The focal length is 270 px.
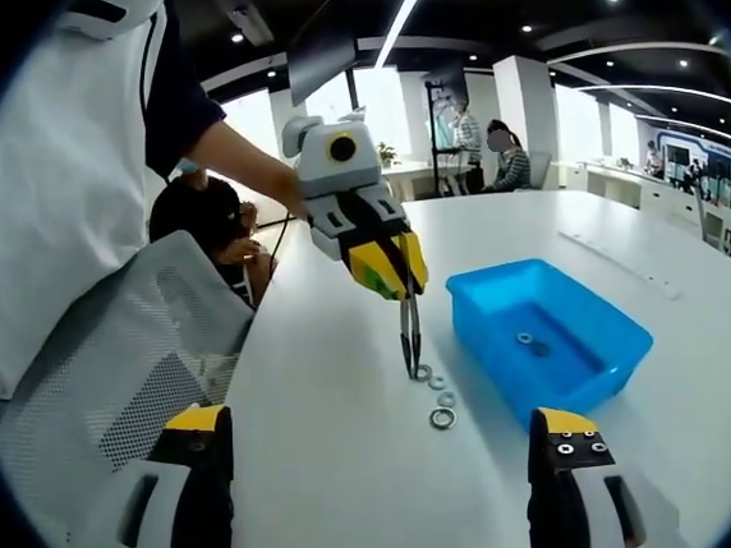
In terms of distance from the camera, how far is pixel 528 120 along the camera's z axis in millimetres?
3022

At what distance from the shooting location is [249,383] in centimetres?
23.1

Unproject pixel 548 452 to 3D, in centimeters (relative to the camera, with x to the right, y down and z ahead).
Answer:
(5.8, 5.7, 5.7)

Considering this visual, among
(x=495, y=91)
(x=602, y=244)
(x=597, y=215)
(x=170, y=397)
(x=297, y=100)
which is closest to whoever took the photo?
(x=170, y=397)

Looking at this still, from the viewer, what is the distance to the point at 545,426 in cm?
7.3

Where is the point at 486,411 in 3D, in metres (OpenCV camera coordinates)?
(0.086, 0.099, 0.162)

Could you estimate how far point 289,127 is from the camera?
0.701 ft

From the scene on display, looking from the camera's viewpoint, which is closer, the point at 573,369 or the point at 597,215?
the point at 573,369

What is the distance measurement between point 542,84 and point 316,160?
4.741 metres

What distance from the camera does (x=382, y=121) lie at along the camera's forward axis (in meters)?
3.829

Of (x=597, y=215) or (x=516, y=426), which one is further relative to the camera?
(x=597, y=215)

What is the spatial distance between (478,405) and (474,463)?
0.159ft

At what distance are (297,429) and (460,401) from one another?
127mm

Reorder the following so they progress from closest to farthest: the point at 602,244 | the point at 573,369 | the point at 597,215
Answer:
the point at 573,369
the point at 602,244
the point at 597,215

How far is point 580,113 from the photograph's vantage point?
3149 mm

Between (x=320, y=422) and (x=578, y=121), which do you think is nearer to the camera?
(x=320, y=422)

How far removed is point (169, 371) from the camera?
0.705 ft

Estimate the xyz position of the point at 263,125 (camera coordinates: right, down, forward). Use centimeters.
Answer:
(-171.4, -247.0, 378.1)

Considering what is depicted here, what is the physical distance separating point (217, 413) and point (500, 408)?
18.0 cm

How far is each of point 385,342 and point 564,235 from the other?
440 millimetres

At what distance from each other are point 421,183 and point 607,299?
2713 mm

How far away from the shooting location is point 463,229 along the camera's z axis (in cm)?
53.2

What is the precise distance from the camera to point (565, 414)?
75 millimetres
